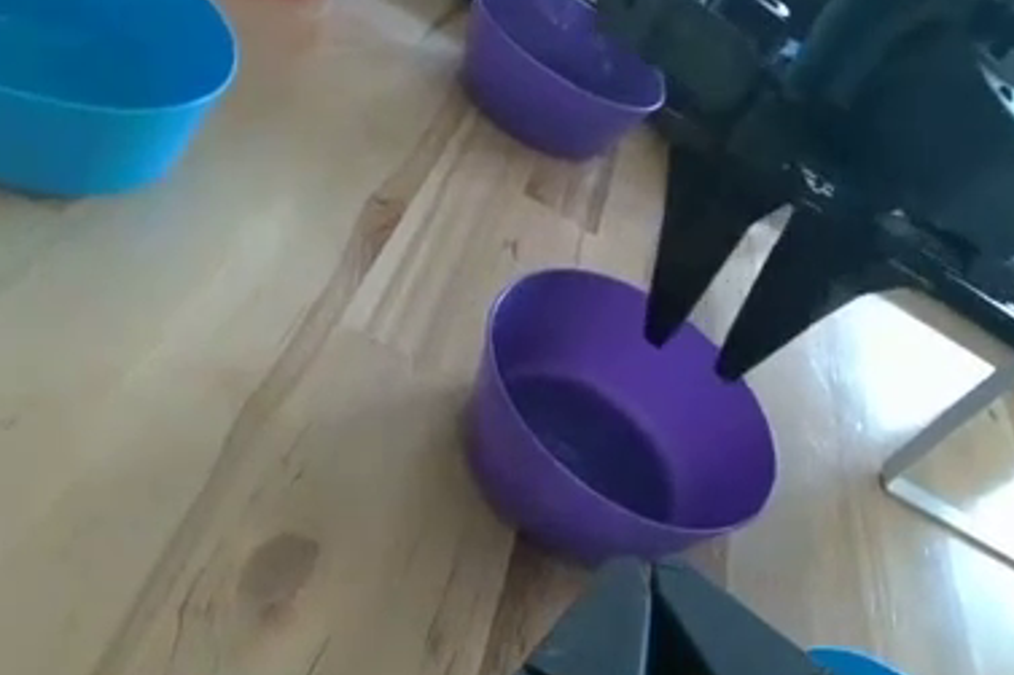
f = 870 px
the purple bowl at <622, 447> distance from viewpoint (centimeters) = 35
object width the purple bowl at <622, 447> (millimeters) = 113
